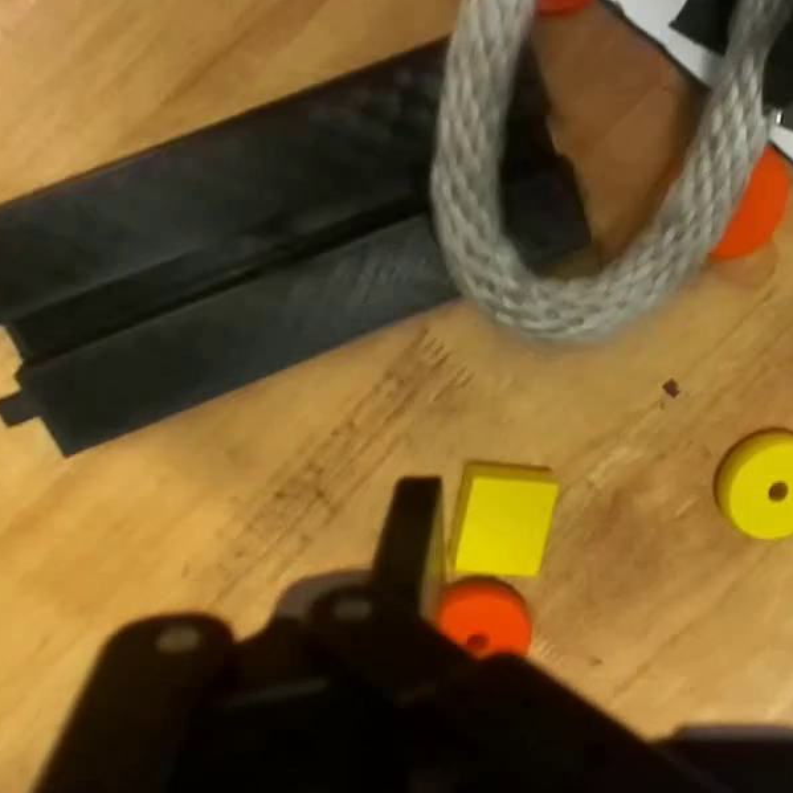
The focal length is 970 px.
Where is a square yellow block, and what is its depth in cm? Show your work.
Pixel: (505, 507)
Edge pixels: (498, 575), (510, 466)
Apparent span = √((510 - 498)² + (575 - 466)²) = 110 px
Real span ≈ 3.5 cm
Distance = focal length × real span / apparent span = 970 × 3.5 / 110 = 30.9 cm
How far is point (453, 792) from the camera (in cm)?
9.5
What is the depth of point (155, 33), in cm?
23.3
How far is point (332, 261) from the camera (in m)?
0.249
